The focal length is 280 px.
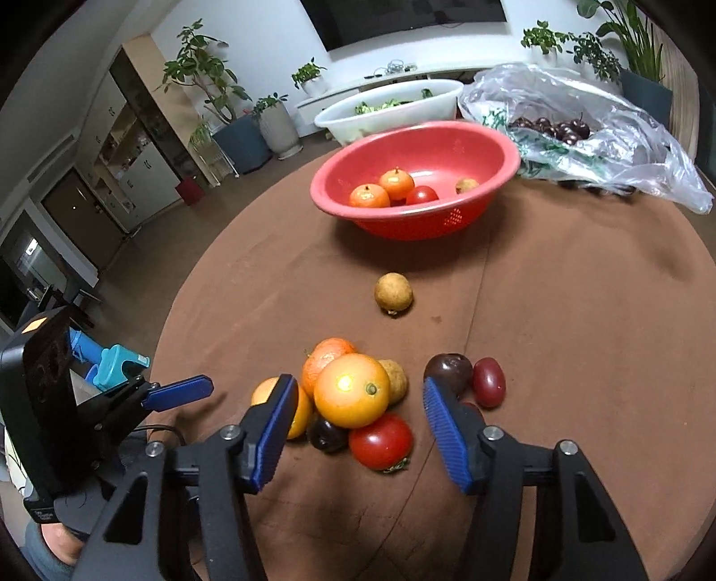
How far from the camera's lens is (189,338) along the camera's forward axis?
0.267 meters

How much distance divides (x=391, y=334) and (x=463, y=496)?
11.4cm

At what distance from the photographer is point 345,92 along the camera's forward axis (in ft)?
4.801

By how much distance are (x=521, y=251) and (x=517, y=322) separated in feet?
0.219

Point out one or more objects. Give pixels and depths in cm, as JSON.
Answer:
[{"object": "dark plum", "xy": [449, 369], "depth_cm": 13.2}, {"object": "tomato", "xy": [381, 441], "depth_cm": 12.1}, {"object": "small brown fruit", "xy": [393, 291], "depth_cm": 18.1}, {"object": "red bowl", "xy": [501, 152], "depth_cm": 18.8}]

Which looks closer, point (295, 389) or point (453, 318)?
point (295, 389)

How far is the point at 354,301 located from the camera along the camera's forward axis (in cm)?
21.3

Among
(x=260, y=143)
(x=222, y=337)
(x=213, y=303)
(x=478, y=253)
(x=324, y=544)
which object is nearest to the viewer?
(x=324, y=544)

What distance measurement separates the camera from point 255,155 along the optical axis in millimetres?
2053

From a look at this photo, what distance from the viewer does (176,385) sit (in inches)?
6.65

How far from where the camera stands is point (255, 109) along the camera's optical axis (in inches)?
64.63

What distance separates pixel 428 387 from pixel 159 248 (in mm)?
2912

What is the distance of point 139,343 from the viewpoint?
1.300m

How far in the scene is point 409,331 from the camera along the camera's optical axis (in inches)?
7.14

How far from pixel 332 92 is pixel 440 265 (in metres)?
1.986

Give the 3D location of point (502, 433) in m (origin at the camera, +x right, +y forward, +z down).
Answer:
(0.045, 0.072, 0.039)

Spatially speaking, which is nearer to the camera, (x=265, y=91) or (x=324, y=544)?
(x=324, y=544)

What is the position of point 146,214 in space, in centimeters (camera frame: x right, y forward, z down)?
(-331.1, 312.0, -148.7)
